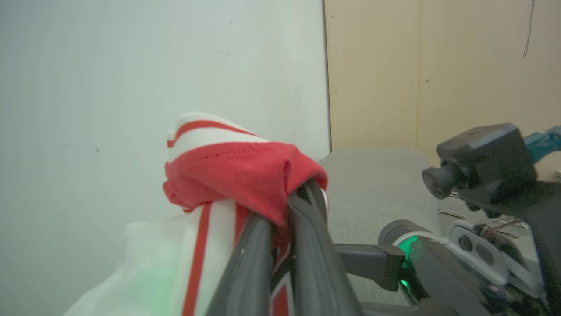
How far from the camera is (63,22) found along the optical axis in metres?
0.358

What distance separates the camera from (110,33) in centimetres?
42.7

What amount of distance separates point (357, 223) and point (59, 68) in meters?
0.675

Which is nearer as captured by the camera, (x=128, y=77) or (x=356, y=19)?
(x=128, y=77)

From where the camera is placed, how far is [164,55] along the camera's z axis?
0.534 metres

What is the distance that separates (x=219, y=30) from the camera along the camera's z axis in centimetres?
68.4

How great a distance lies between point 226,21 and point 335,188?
0.657 metres

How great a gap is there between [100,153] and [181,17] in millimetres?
402

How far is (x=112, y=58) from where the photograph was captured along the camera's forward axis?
0.434 metres

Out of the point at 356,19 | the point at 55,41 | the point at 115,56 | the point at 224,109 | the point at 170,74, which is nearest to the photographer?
the point at 55,41

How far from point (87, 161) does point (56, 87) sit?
14.0 cm

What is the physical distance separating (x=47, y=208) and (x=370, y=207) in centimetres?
68.1

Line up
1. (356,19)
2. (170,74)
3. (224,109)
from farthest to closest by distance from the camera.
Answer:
(356,19) > (224,109) > (170,74)

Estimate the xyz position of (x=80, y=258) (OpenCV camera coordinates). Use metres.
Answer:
(-0.382, 0.204, 0.397)

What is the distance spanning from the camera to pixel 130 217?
0.478 m

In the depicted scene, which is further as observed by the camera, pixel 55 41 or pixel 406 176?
pixel 406 176

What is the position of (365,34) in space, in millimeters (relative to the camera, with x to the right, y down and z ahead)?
(464, -628, 1139)

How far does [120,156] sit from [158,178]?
0.104 meters

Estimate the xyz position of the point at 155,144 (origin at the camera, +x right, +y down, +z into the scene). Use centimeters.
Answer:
(-30.3, -1.9, 52.7)

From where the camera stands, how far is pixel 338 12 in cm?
115.6

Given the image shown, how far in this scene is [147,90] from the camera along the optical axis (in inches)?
19.82

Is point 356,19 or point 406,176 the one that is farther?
point 356,19

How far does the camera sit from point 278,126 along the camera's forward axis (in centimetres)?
101.5
